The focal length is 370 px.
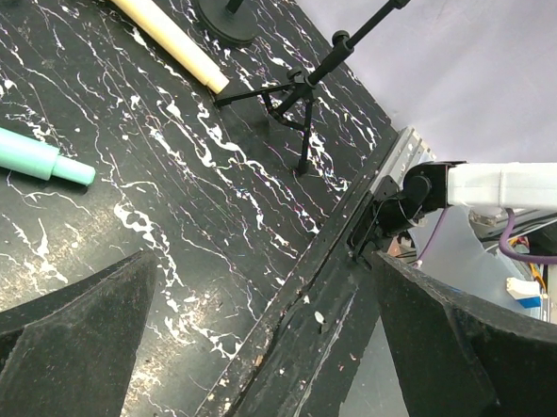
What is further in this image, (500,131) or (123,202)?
(500,131)

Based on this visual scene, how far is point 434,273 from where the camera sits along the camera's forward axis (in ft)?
2.22

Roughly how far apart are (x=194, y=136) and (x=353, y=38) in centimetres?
22.6

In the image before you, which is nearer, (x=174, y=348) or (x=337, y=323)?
(x=174, y=348)

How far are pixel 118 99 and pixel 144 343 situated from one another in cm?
27.4

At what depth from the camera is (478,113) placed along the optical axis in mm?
733

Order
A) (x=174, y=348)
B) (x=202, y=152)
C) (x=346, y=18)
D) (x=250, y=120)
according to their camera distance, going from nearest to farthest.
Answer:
(x=174, y=348) < (x=202, y=152) < (x=250, y=120) < (x=346, y=18)

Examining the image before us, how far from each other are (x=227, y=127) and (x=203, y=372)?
311mm

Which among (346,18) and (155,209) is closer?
(155,209)

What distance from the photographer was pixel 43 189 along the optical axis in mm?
341

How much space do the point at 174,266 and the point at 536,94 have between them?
690 mm

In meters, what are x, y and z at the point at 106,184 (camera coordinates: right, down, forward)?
(-0.180, -0.025, 0.378)

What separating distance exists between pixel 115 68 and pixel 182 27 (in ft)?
0.46

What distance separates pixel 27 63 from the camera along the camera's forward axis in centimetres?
37.6

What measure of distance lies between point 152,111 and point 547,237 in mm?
1731

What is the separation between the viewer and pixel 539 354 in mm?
59

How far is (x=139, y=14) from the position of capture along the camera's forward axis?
0.46 m

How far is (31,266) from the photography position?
0.31 meters

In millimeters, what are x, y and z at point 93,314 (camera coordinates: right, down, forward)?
(-49, 28, 95)

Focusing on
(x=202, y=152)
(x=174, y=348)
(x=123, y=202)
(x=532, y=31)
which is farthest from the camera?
(x=532, y=31)

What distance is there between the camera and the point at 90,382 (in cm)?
9.3

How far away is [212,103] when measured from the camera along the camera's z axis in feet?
1.66

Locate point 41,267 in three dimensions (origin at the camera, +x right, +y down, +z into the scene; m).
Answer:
(-0.210, 0.053, 0.318)
